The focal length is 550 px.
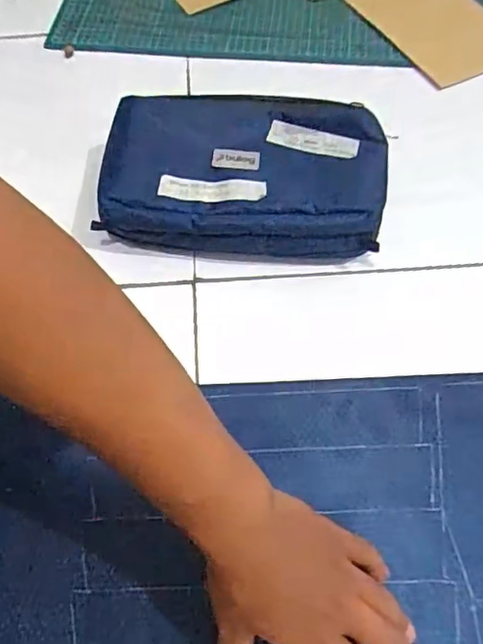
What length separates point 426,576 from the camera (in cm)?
41.0

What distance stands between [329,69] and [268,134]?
200mm

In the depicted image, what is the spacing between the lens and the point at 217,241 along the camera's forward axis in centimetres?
50.7

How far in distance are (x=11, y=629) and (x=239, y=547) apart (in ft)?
0.650

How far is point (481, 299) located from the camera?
528mm

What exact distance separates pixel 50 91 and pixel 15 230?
595 mm

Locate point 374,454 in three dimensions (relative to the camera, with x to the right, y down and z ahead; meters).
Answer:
(0.105, 0.104, 0.449)

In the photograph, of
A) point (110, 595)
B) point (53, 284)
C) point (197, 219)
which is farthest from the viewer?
point (197, 219)

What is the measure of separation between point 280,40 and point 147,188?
0.332m

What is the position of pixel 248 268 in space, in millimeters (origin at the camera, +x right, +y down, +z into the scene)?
(6, -53, 527)

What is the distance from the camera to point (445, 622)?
40.0 cm

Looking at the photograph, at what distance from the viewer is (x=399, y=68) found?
2.154 feet

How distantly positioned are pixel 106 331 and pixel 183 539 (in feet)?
0.732

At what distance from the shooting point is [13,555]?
0.401 meters

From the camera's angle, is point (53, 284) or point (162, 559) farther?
point (162, 559)

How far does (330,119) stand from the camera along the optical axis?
530mm

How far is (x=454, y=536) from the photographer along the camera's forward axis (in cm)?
42.3

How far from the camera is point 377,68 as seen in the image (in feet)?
2.173

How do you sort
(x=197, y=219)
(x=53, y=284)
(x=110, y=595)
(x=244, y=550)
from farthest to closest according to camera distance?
(x=197, y=219), (x=110, y=595), (x=244, y=550), (x=53, y=284)

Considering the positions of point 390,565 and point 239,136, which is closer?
point 390,565

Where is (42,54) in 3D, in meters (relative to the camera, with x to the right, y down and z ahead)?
(-0.264, -0.356, 0.693)

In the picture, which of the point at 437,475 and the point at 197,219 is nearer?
the point at 437,475

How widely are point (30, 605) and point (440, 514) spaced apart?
30.7cm
